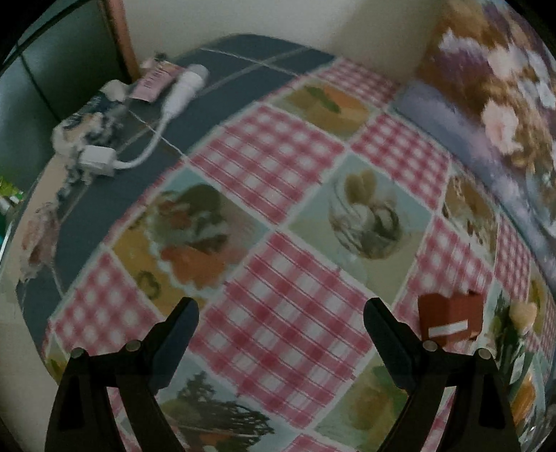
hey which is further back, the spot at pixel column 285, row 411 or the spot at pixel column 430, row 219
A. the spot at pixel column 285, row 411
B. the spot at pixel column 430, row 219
B

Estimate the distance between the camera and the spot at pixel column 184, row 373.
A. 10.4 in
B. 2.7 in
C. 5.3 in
C

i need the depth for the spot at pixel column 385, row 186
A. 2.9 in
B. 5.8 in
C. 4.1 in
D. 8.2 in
D

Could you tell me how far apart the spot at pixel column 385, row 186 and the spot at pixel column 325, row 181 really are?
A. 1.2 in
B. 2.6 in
B

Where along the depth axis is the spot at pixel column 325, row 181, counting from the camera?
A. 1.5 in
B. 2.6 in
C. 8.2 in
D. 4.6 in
C

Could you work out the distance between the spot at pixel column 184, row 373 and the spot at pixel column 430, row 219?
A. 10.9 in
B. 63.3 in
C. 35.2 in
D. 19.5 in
A

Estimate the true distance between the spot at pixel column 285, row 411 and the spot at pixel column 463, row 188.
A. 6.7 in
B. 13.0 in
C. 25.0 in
B

